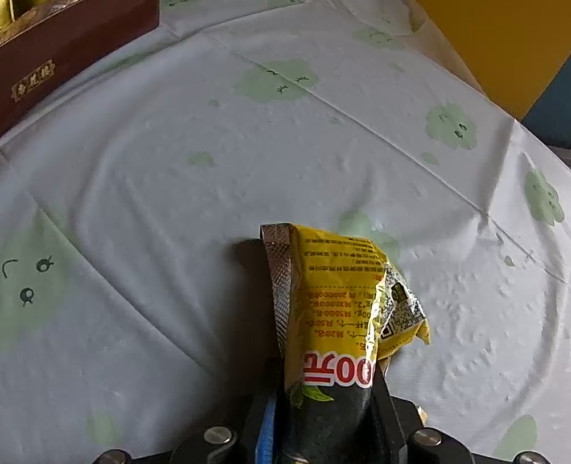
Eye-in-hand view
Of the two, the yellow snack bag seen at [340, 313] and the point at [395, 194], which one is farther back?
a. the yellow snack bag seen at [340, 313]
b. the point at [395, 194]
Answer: b
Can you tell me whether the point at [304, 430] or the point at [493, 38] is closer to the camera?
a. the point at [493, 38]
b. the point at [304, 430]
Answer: b
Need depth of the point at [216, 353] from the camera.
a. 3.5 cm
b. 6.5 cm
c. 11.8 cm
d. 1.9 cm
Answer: c
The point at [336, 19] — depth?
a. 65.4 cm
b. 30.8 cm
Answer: b
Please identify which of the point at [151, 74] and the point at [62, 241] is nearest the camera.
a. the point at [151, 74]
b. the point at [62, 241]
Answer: b
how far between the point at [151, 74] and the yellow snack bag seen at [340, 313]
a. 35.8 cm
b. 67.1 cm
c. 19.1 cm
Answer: c
